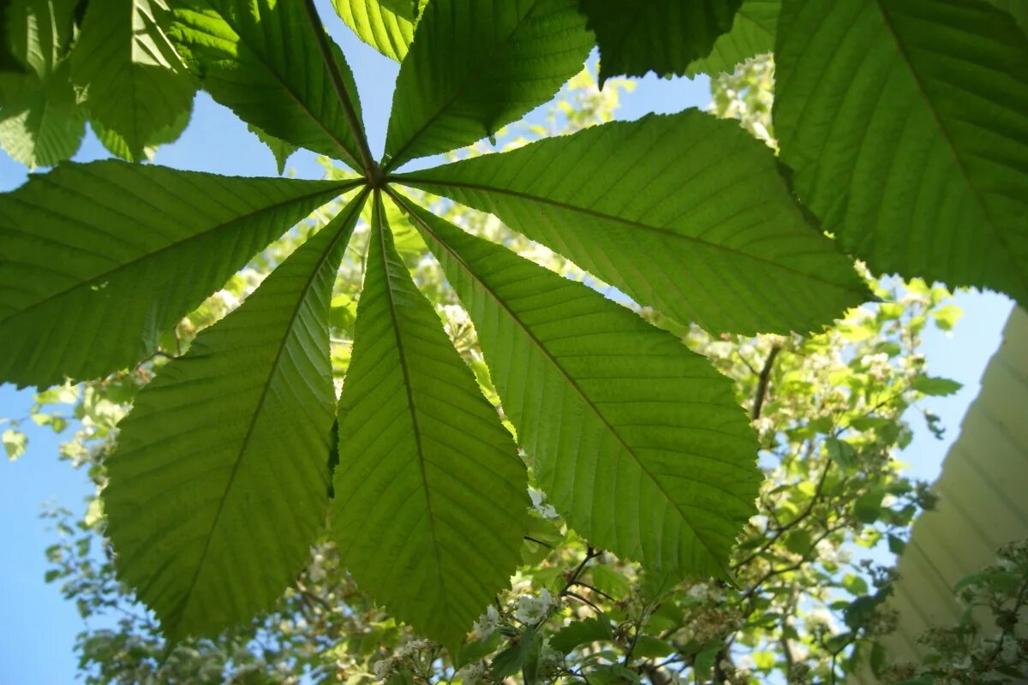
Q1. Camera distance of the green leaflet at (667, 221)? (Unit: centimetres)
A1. 34.4 cm.

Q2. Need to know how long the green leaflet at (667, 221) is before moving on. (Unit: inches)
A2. I'd guess 6.9 in.

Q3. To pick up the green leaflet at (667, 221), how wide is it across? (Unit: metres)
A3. Just about 0.072 m.

